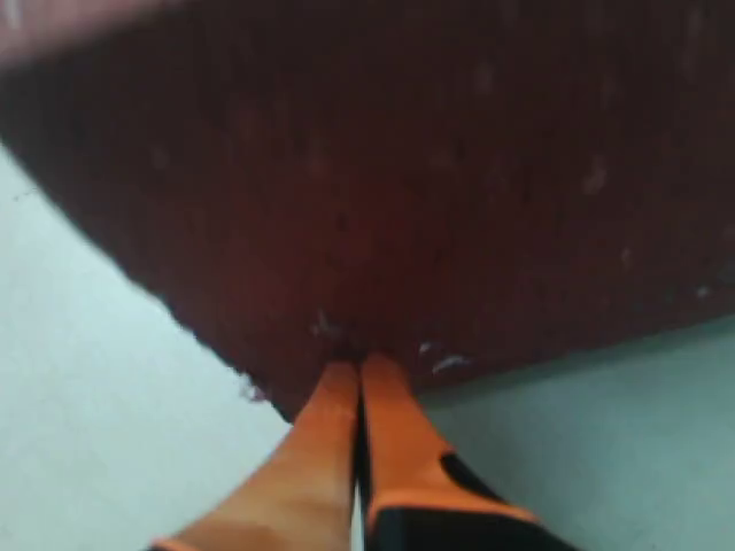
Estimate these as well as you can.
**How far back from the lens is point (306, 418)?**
The camera is 9.0 centimeters from point (306, 418).

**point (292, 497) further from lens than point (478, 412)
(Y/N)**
N

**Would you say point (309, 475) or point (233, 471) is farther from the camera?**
Point (233, 471) is further away.

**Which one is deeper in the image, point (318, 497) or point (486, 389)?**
Point (486, 389) is the more distant one.

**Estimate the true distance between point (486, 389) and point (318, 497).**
Around 11.2 centimeters, point to point.

